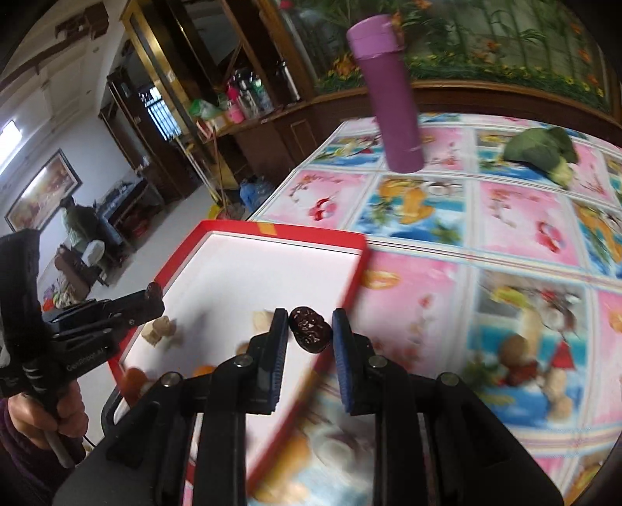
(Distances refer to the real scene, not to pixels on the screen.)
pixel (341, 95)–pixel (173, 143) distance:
315.9 cm
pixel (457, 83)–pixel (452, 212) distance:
95.9 cm
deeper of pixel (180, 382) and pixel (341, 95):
Pixel (341, 95)
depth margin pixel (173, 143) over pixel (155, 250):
56.5 cm
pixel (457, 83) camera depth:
67.2 cm
